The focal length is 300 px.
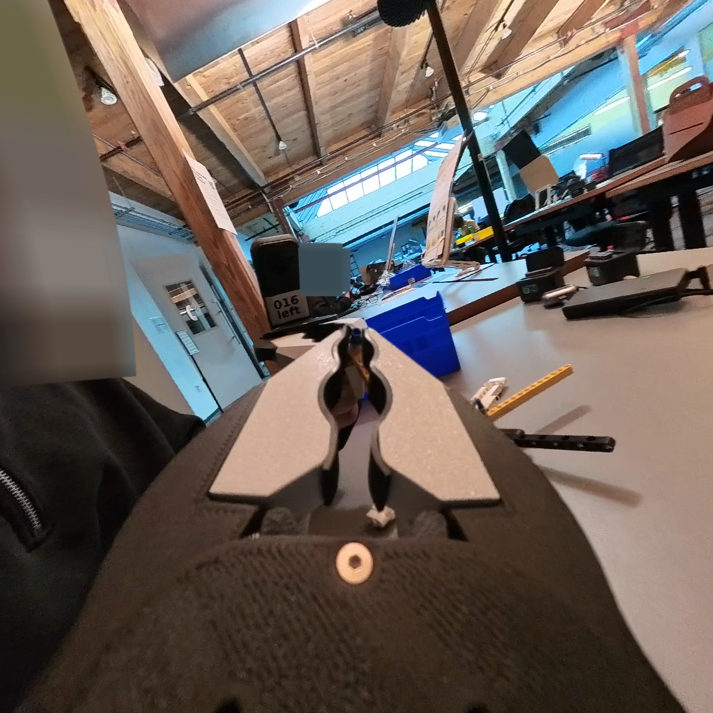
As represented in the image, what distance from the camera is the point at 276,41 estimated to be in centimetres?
306.2

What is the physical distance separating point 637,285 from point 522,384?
23.2 centimetres

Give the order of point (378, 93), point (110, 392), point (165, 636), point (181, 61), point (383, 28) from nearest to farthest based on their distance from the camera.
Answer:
point (165, 636)
point (110, 392)
point (181, 61)
point (383, 28)
point (378, 93)

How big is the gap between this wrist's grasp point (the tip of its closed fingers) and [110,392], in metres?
0.358

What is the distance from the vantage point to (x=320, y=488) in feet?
0.233

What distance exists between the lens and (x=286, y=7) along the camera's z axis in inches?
65.40

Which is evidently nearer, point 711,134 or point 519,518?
point 519,518

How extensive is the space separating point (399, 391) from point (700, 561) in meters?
0.187

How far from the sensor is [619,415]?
9.90 inches

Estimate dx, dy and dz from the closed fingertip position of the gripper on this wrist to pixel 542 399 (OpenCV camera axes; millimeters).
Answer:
(196, 60, 163)

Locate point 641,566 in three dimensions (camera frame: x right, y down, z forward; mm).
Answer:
(147, 108, 154)

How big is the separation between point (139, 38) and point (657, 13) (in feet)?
24.067

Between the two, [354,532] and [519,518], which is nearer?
[519,518]

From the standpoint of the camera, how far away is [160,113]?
158.8 centimetres

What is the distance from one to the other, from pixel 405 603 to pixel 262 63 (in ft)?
15.209

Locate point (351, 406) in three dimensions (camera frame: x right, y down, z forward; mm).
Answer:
(-5, 45, 269)

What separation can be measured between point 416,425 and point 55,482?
33.1cm

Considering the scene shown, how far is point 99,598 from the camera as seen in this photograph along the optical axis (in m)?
0.049

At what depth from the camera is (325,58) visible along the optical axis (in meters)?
3.539

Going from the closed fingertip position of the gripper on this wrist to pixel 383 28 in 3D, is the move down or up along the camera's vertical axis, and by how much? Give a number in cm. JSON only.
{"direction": "up", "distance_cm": 381.4}

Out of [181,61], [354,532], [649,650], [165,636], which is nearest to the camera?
[165,636]

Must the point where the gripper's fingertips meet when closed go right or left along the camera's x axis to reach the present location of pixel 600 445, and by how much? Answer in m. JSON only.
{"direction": "right", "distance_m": 0.163}

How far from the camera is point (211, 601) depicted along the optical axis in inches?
1.79

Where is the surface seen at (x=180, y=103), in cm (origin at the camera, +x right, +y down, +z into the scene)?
(-182.8, -262.2, 310.4)

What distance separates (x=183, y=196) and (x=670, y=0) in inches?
303.05

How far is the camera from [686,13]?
447.3 cm

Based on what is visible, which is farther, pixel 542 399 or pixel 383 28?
pixel 383 28
